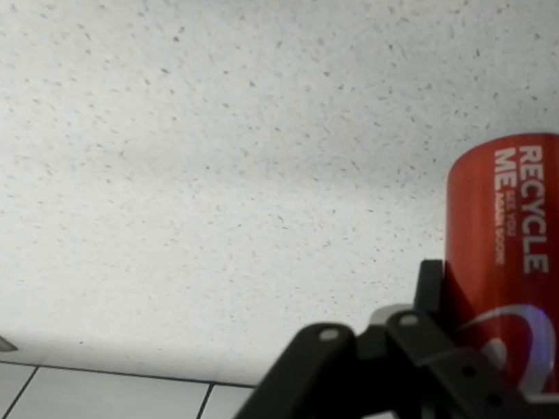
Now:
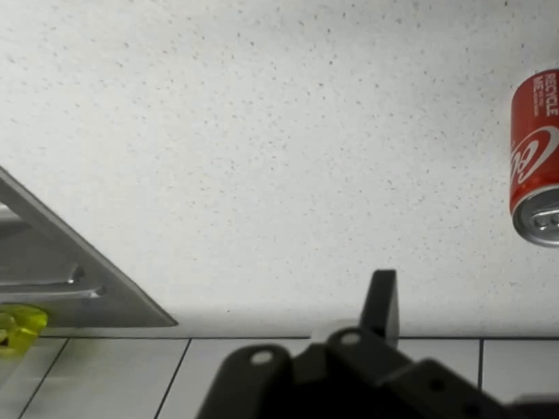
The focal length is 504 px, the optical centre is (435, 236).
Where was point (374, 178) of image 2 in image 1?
[259, 211]
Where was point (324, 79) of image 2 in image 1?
[171, 63]
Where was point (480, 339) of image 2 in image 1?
hidden
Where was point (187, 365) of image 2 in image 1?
[25, 403]
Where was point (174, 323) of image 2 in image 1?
[13, 348]
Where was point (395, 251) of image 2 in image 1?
[295, 303]
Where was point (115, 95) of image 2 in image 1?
out of view
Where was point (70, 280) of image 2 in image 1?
out of view
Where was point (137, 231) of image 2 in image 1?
out of view
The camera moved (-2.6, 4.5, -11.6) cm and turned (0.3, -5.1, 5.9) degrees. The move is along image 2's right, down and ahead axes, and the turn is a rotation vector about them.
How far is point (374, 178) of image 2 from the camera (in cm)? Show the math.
Match in image 1: (259, 211)
Lens distortion: small
Corrected for the turn = (259, 211) rotated by (-0.3, 5.1, -5.9) degrees = (306, 230)
Shift in x = 306 - 374 = -68 px
Pixels from centre = 306 - 435 = -129 px
Depth = (focal length * move right - pixels from centre * move ahead) / shift = (504 * (-2.6) - (-129) * (-11.6)) / (-68) = (-1310.4 - 1496.4) / (-68) = -2806.8 / (-68) = 41.3 cm
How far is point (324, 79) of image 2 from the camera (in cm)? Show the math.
Match in image 1: (171, 63)
Lens distortion: small
Corrected for the turn = (171, 63) rotated by (-0.3, 5.1, -5.9) degrees = (211, 98)
Shift in x = 211 - 324 = -113 px
Pixels from centre = 211 - 435 = -224 px
Depth = (focal length * move right - pixels from centre * move ahead) / shift = (504 * (-2.6) - (-224) * (-11.6)) / (-113) = (-1310.4 - 2598.4) / (-113) = -3908.8 / (-113) = 34.6 cm
